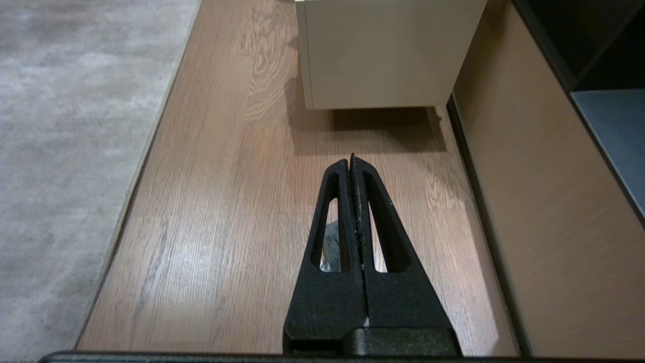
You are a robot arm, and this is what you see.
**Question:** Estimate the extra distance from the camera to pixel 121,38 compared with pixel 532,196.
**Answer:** 65 cm

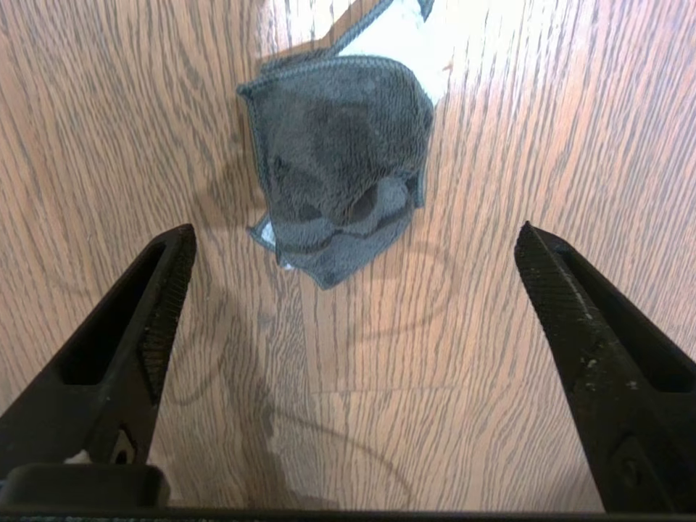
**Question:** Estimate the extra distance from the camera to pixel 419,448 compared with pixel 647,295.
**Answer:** 8 cm

